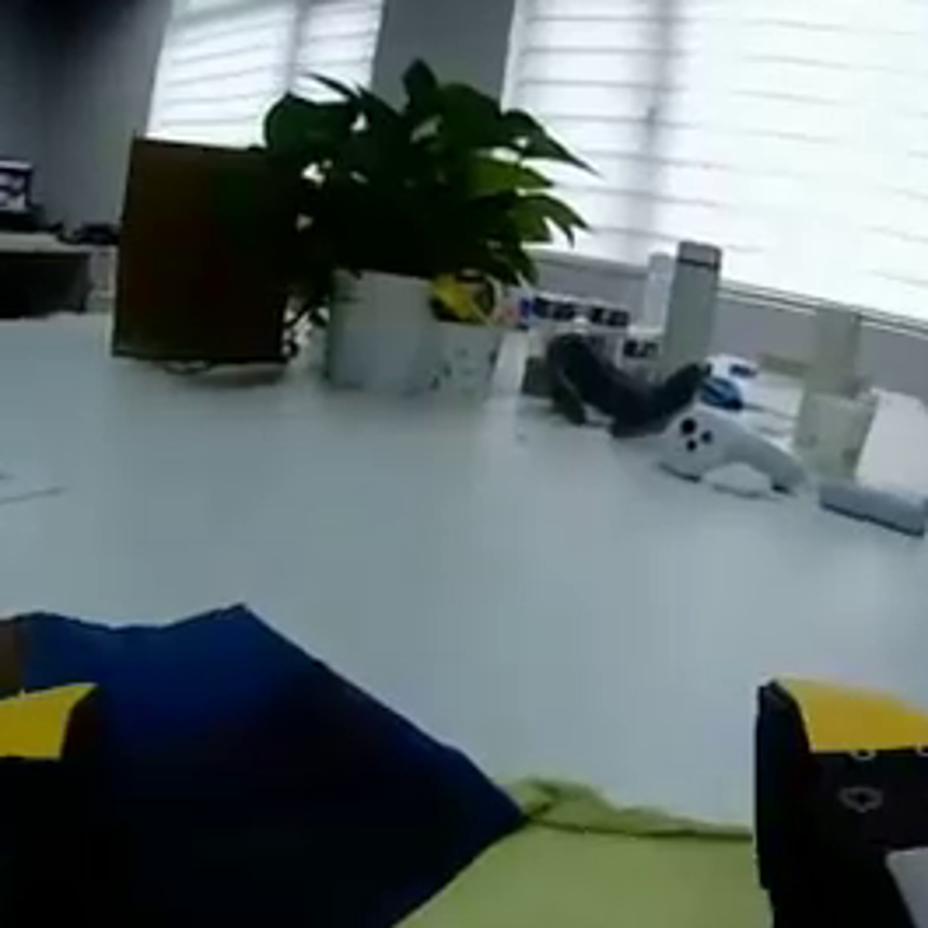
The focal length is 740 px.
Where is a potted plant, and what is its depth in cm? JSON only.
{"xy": [421, 194], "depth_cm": 76.1}
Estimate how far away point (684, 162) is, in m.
2.213
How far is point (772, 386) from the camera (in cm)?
126.4
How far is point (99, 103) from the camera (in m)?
4.158
